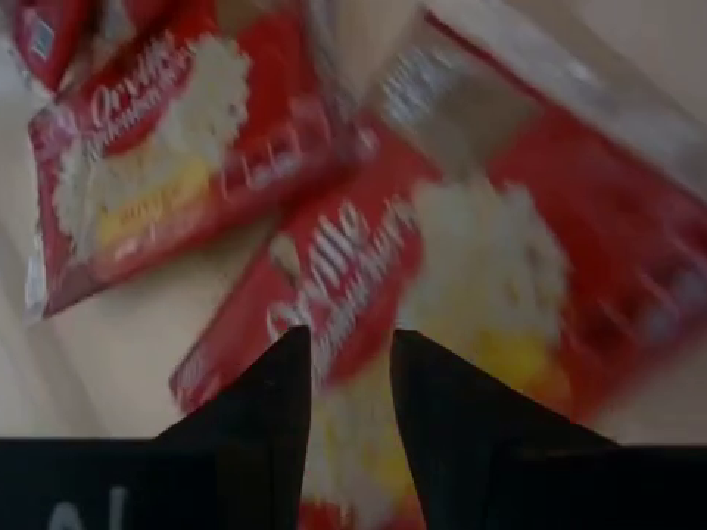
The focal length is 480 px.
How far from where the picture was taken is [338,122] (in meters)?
0.140

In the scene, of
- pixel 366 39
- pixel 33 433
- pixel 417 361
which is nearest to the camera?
pixel 417 361

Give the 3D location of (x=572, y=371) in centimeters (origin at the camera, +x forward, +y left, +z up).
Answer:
(12.0, -5.3, -2.6)

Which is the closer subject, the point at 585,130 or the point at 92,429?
the point at 585,130

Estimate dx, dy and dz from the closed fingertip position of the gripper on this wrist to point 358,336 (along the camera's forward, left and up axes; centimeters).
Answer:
(3.3, 0.0, -0.1)

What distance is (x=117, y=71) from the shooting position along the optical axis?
184 millimetres

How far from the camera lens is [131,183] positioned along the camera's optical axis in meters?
0.174

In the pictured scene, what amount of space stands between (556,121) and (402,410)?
84 mm

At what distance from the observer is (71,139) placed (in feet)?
0.641

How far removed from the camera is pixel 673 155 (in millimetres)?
123

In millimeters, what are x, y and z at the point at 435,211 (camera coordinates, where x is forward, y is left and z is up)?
(133, -22, 15)

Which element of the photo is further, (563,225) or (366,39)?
(366,39)

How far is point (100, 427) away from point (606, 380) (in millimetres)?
224

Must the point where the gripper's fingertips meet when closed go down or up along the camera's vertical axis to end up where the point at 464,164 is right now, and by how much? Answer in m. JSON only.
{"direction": "up", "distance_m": 0.047}

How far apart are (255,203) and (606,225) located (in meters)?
0.096

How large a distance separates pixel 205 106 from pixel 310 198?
5.0 cm

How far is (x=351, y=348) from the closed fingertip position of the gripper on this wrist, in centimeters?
3.4

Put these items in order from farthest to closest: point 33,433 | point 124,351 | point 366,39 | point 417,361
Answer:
point 33,433 → point 124,351 → point 366,39 → point 417,361

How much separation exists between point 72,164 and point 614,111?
198mm

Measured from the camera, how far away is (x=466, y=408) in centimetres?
6.9

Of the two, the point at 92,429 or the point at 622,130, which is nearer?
the point at 622,130

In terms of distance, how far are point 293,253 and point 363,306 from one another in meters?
0.028

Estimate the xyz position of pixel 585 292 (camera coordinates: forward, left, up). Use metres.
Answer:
(0.119, -0.056, -0.007)

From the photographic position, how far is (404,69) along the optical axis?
0.148 metres

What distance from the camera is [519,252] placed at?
12.5 centimetres

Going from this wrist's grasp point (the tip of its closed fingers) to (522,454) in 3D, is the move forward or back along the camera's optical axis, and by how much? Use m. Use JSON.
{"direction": "back", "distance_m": 0.053}

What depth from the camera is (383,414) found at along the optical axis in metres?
0.141
